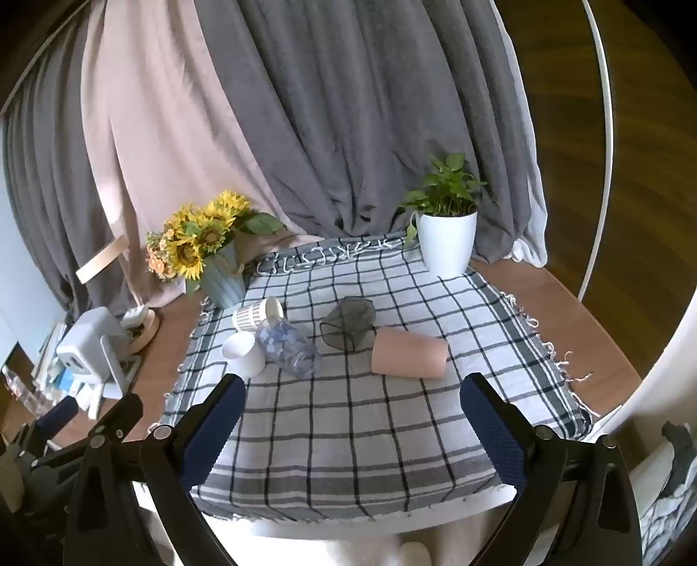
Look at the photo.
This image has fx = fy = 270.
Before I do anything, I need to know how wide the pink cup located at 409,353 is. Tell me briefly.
In reality, the pink cup located at 409,353 is 6.7cm wide.
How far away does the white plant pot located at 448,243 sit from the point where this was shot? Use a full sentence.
The white plant pot located at 448,243 sits 52.9cm from the camera.
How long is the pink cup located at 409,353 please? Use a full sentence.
The length of the pink cup located at 409,353 is about 10.7cm.
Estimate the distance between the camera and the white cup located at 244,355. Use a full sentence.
The range from the camera to the white cup located at 244,355 is 41.0cm.
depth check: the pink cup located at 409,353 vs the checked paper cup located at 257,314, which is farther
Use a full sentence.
Of the pink cup located at 409,353 and the checked paper cup located at 257,314, the one sitting further away is the checked paper cup.
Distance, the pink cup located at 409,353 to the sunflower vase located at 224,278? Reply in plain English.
Straight-line distance, the pink cup located at 409,353 to the sunflower vase located at 224,278: 46.5cm.
